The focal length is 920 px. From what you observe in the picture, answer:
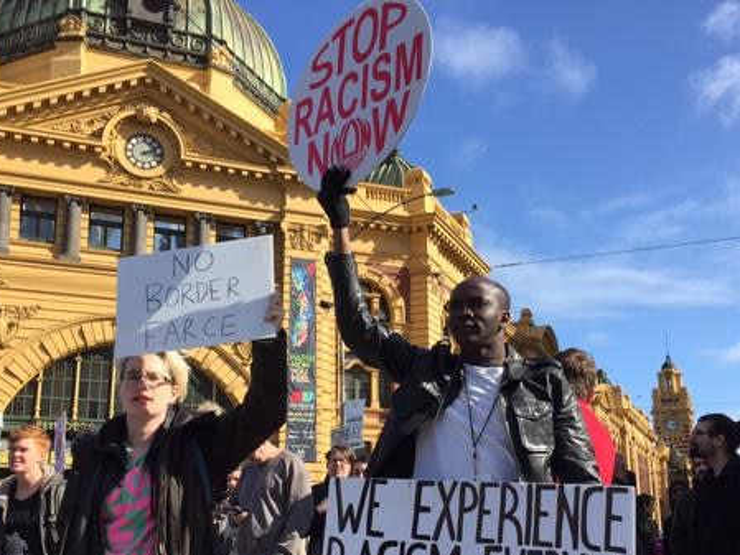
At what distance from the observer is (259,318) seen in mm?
3433

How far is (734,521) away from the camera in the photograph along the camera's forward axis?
5.00m

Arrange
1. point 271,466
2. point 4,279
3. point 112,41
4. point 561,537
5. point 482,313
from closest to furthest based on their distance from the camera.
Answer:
point 561,537, point 482,313, point 271,466, point 4,279, point 112,41

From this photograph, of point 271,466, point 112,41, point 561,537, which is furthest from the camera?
point 112,41

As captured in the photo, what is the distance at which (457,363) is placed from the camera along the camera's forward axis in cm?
343

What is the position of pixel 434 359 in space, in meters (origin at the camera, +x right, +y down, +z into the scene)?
(0.24, 0.31, 3.46)

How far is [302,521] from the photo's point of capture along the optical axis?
604cm

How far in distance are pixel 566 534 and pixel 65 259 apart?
27214 mm

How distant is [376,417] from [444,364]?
28.9m

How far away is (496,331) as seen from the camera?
347 centimetres

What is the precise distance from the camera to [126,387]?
3478 mm

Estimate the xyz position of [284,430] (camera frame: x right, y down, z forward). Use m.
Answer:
(-2.74, 4.91, 29.40)

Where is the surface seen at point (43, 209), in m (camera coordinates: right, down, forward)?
(-10.14, -2.10, 28.58)

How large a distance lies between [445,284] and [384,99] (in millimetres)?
32275

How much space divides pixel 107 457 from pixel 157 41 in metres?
35.3

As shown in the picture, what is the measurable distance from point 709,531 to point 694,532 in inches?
7.2

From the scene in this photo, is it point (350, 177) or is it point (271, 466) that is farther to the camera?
point (271, 466)

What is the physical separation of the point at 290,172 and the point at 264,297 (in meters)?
28.4

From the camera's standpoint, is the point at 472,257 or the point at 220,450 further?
the point at 472,257

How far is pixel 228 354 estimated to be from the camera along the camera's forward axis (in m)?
29.2

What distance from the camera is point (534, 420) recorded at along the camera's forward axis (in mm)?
3247

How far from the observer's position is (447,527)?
2.99m

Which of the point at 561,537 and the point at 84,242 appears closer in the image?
the point at 561,537
